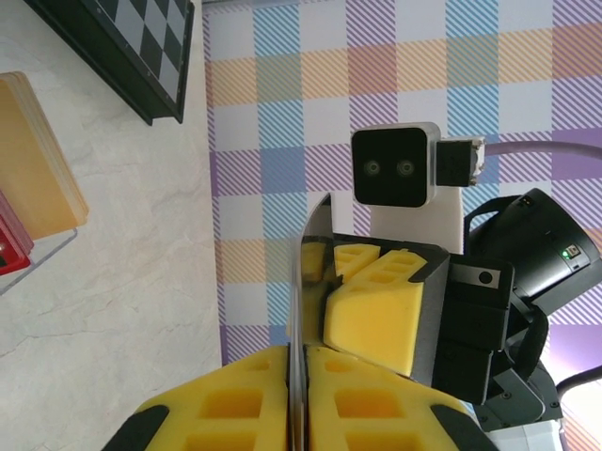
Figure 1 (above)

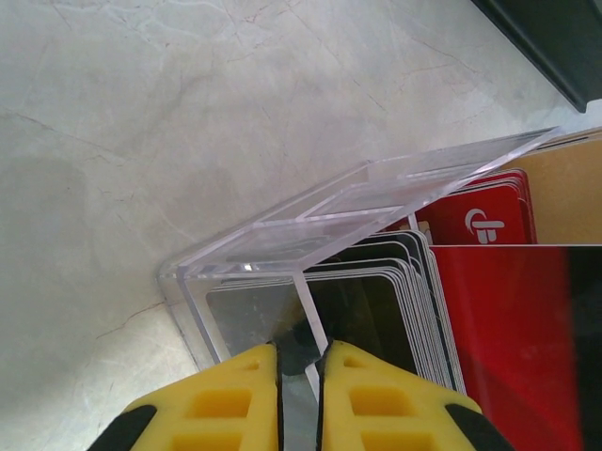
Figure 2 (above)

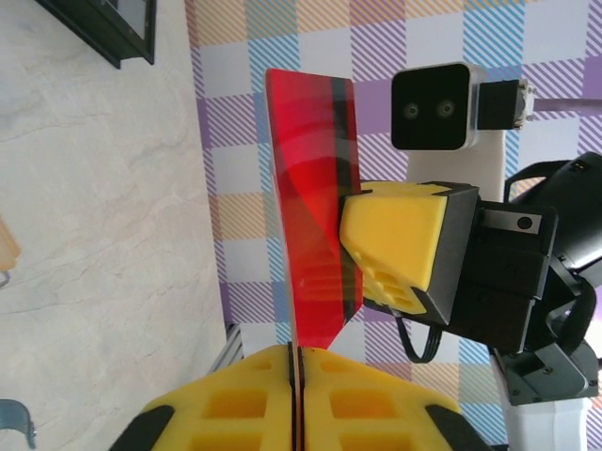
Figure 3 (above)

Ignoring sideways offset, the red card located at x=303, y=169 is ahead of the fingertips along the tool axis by 36 mm.
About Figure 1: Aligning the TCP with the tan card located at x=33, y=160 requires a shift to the left.
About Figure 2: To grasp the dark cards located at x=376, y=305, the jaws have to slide right.
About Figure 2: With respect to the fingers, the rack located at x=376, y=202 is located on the right.
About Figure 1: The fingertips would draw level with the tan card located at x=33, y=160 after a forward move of 121 mm.
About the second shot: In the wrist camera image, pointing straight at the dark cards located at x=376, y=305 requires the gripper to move up.
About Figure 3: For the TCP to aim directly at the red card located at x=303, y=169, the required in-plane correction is 2 mm to the right and 40 mm up.
